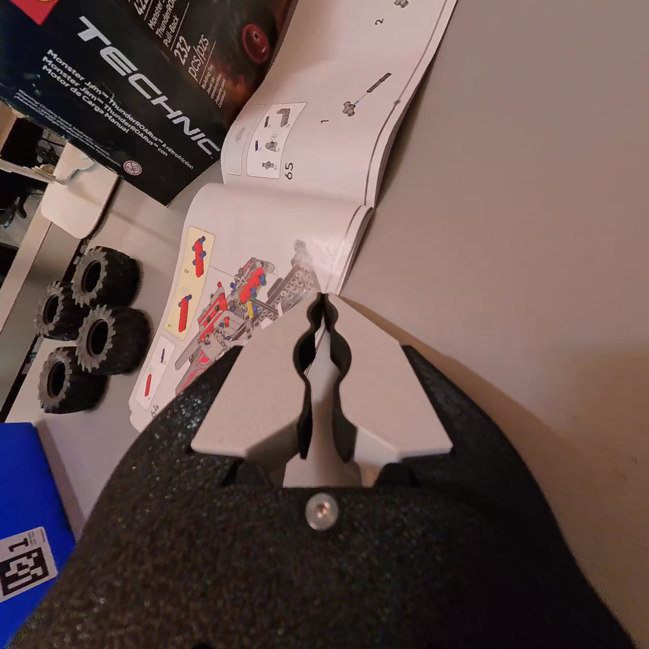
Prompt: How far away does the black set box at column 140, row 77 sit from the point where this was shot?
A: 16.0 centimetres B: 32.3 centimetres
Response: A

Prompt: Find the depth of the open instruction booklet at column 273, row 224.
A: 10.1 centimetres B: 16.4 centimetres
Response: B

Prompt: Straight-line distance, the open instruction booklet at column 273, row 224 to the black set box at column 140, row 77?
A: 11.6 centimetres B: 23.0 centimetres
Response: A

